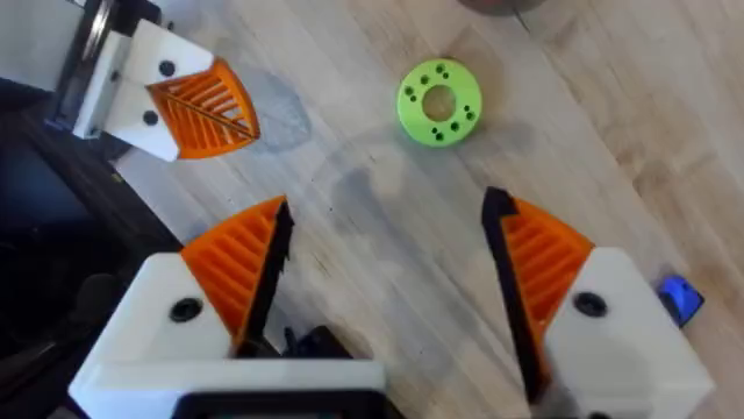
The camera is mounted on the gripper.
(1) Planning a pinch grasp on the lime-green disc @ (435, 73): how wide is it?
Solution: 0.088 meters
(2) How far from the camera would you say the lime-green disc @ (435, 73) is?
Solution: 0.448 meters
